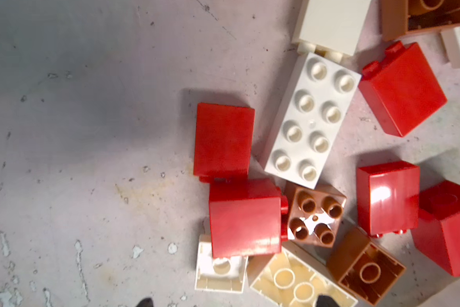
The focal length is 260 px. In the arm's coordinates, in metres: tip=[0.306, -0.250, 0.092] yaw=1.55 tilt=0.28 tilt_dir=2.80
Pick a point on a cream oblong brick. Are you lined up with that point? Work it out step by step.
Cream oblong brick: at (291, 287)
Spot straight below the gripper: (228, 232)
Offset right in the picture ≈ 0.040 m
Offset up in the picture ≈ -0.042 m
Picture right, in the arm's axes = (cos(yaw), sin(yaw)) = (cos(1.55), sin(1.55)) = (0.021, 1.000)
Picture up, in the arm's axes = (-sin(yaw), cos(yaw)) = (-1.000, 0.021)
Move = offset right · picture right + offset up · picture up = 0.040 · (0.021, 1.000) + (-0.042) · (-1.000, 0.021) = (0.043, 0.039) m
Goal = tip + move = (0.306, -0.250) + (0.043, 0.039) = (0.349, -0.211) m
Distance to move = √(0.043² + 0.039²) = 0.058 m
Lined up (within 0.02 m)? 0.058 ≥ 0.02, so no
